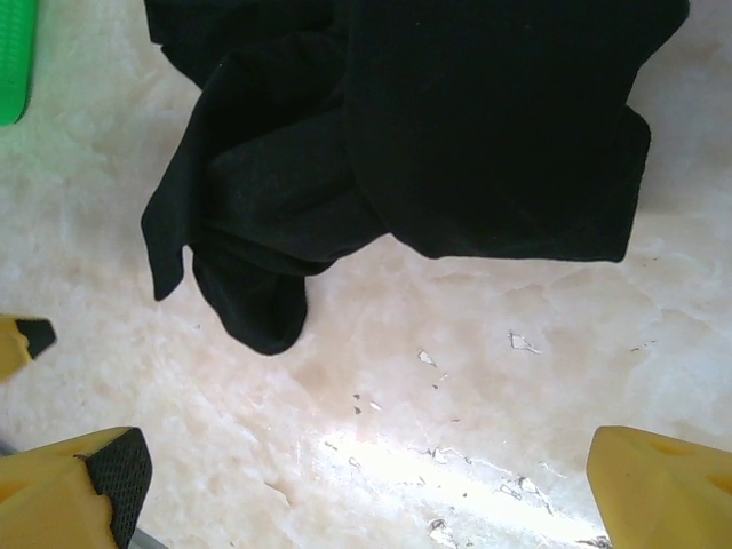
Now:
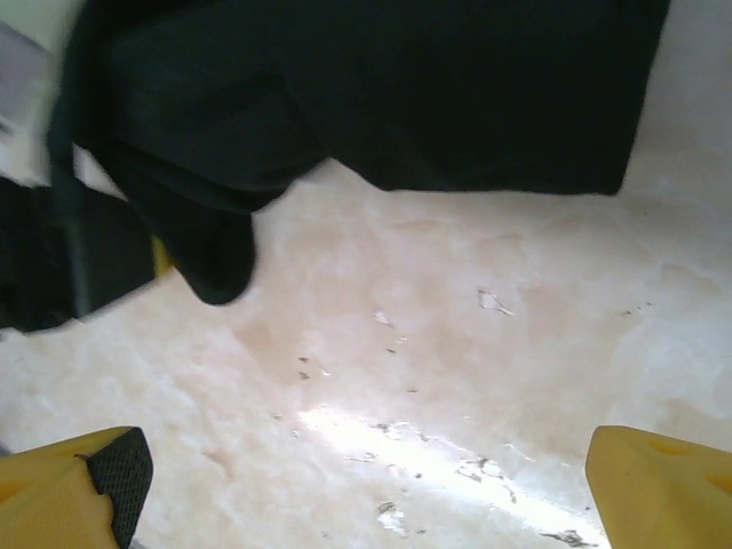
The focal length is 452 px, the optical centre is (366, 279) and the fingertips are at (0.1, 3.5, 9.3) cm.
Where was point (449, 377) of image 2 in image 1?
[488, 407]
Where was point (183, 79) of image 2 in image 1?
[275, 183]
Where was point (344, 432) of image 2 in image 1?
[396, 459]
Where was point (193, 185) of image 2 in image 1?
[268, 258]
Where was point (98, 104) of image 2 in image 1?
[201, 202]
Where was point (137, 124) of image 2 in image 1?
[234, 216]
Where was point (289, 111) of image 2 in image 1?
[361, 206]
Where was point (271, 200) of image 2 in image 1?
[330, 266]
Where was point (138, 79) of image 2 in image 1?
[237, 183]
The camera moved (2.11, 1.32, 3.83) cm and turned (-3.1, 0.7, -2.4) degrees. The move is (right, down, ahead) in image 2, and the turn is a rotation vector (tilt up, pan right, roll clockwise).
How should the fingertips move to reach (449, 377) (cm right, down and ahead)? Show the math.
Match in image 1: (488, 407)
Lens distortion: small
Corrected for the turn = (488, 407) rotated by (3.1, -0.7, 2.4) degrees = (476, 385)
Shift in x = 476 - 449 = 27 px
Pixels from centre = 476 - 366 = 110 px
Depth = (focal length · move right - pixels from centre · move ahead) / shift = (452 · 2.11 - 110 · 3.83) / 27 = (953.72 - 421.3) / 27 = 532.42 / 27 = 19.7 cm
Right of the camera = (x - centre x) · depth / focal length = (449 - 366) · 19.7 / 452 = 3.6 cm
Down from the camera = (y - centre y) · depth / focal length = (377 - 279) · 19.7 / 452 = 4.3 cm
From the fingertips = (right, down, depth) - fingertips = (3.6, 4.3, 19.7) - (0.1, 3.5, 9.3) = (3.5, 0.8, 10.4) cm
Would closing now pinch that exact spot? no
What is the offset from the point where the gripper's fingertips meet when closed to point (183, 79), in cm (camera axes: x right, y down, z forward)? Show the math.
Match in image 1: (275, 183)
Lens distortion: small
Corrected for the turn = (275, 183) rotated by (3.1, -0.7, 2.4) degrees = (273, 153)
Shift in x = 273 - 183 = 90 px
Pixels from centre = 273 - 366 = -93 px
Depth = (focal length · move right - pixels from centre · move ahead) / shift = (452 · 2.11 - (-93) · 3.83) / 90 = (953.72 - (-356.19)) / 90 = 1309.91 / 90 = 14.6 cm
Right of the camera = (x - centre x) · depth / focal length = (183 - 366) · 14.6 / 452 = -5.9 cm
Down from the camera = (y - centre y) · depth / focal length = (79 - 279) · 14.6 / 452 = -6.5 cm
From the fingertips = (right, down, depth) - fingertips = (-5.9, -6.5, 14.6) - (0.1, 3.5, 9.3) = (-6.0, -10.0, 5.3) cm
Would closing now pinch that exact spot? no
